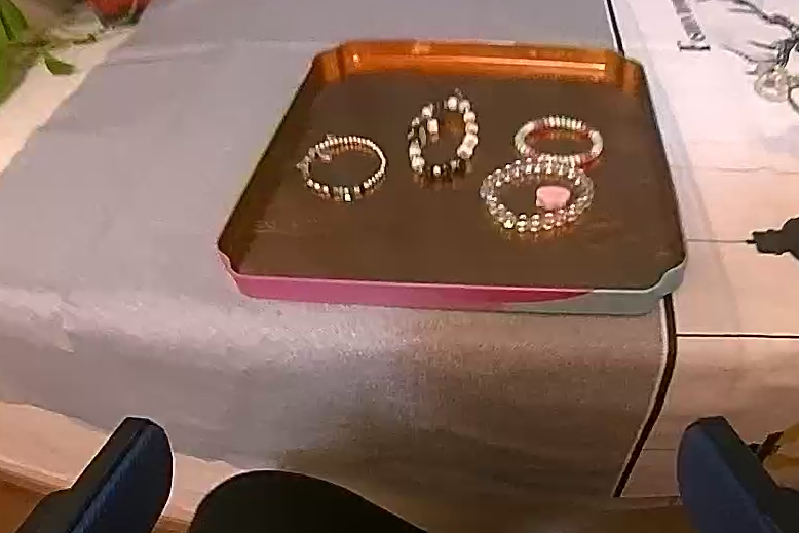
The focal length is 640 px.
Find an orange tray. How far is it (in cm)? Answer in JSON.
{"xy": [414, 244], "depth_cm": 34.9}
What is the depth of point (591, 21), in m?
0.533
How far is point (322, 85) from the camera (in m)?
0.482
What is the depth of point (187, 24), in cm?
60.8
